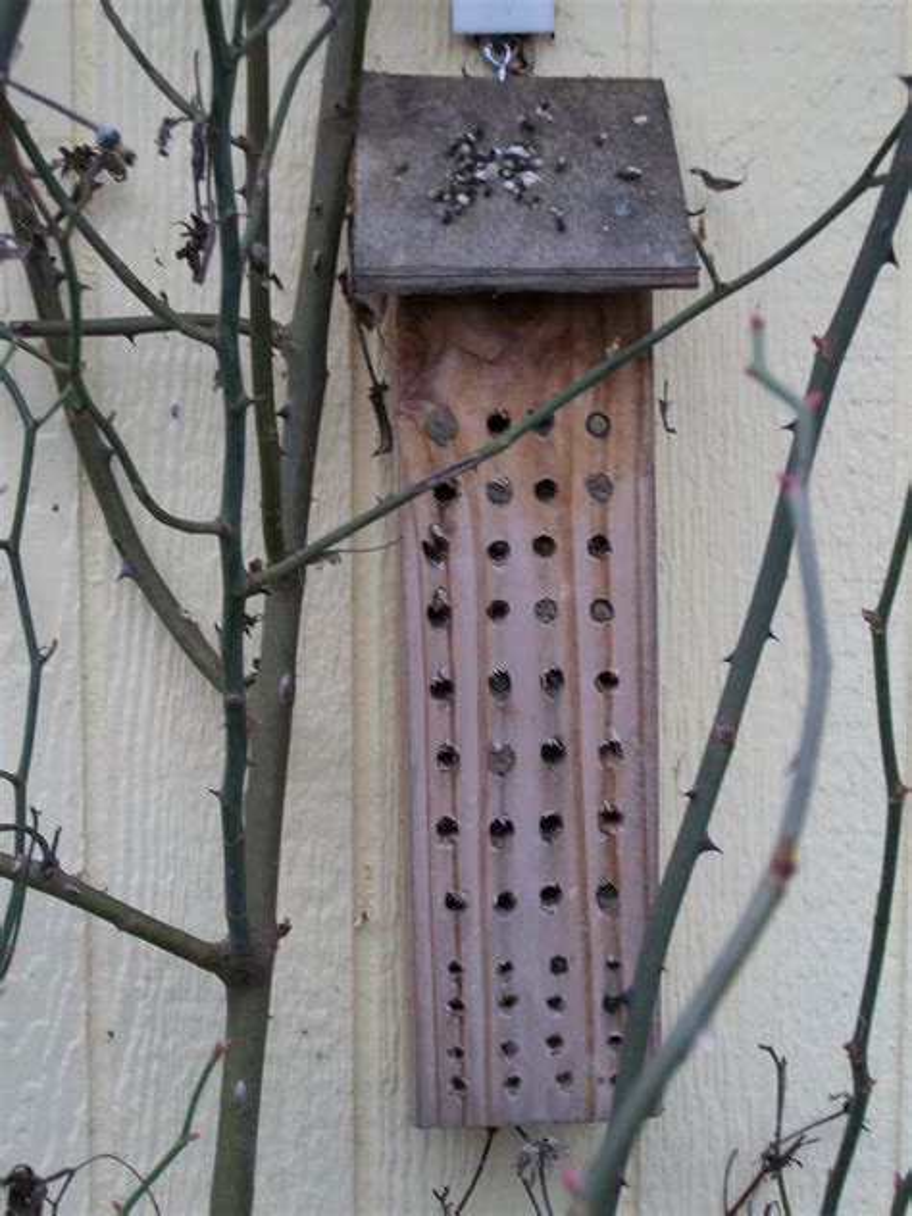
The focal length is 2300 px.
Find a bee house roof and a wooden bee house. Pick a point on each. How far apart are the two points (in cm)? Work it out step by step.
Bee house roof: at (518, 185), depth ≈ 83.6 cm
Wooden bee house: at (524, 568), depth ≈ 85.4 cm
Gap across the image ≈ 13.9 cm
Depth gap = 85.4 - 83.6 = 1.8 cm
Total distance = sqrt(gap across the image^2 + depth gap^2) = sqrt(13.9^2 + 1.8^2) = 14.0 cm
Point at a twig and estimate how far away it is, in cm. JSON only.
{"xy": [582, 385], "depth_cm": 75.5}
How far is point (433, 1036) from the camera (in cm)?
86.0
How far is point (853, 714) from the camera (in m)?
0.94
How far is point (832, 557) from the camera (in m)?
0.94
